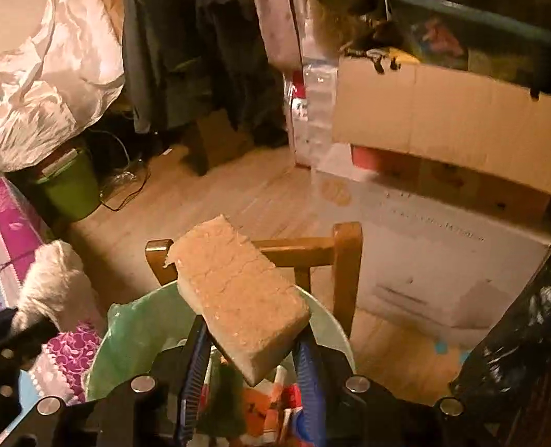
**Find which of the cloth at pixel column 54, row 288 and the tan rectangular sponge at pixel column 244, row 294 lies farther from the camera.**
cloth

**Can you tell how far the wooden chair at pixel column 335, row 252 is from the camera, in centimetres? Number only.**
36

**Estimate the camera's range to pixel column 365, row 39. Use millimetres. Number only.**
529

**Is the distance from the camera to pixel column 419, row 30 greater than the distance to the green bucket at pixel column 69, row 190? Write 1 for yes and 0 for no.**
0

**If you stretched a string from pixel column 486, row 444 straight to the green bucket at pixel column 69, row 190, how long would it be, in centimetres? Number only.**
155

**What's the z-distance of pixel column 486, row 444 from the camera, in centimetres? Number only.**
5

